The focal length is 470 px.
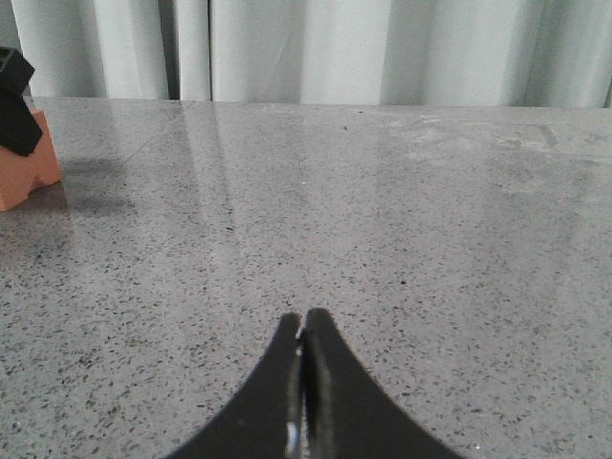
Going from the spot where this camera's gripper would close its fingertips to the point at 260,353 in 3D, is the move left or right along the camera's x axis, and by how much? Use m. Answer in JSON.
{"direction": "left", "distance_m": 0.023}

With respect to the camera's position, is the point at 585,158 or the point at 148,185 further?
the point at 585,158

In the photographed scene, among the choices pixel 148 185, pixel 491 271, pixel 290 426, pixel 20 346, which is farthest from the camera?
pixel 148 185

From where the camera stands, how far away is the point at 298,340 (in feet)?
0.316

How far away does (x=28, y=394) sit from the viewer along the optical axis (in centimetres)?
20.0

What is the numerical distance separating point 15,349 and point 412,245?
23.0cm

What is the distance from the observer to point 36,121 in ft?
1.159

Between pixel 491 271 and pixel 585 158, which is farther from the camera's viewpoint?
pixel 585 158

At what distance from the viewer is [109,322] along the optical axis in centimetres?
24.1

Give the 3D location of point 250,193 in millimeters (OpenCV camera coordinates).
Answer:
(-43, -20, 383)

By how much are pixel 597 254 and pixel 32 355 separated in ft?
1.068

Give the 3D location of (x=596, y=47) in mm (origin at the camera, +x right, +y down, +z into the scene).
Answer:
(371, -216, 600)

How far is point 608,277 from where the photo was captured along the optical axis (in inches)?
11.04

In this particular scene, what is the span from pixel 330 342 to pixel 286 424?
2.8 centimetres

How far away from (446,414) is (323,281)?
103 millimetres

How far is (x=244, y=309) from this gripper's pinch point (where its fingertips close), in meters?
0.139

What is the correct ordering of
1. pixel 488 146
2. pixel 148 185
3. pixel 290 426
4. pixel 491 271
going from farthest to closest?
pixel 488 146, pixel 148 185, pixel 491 271, pixel 290 426

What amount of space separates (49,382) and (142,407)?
0.046 m

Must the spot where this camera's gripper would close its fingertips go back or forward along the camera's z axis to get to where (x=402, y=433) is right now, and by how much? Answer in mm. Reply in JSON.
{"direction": "back", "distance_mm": 51}

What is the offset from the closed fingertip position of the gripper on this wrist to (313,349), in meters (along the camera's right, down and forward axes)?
(-0.001, -0.006, -0.024)

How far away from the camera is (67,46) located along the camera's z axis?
0.654 metres

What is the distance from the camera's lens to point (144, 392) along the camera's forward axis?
0.201m

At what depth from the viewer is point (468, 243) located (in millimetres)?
315

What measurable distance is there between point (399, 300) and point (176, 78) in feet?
1.706

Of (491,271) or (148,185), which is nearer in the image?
(491,271)

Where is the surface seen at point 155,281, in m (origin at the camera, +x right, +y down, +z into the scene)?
(-0.085, 0.037, 0.273)

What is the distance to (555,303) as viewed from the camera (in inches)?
10.14
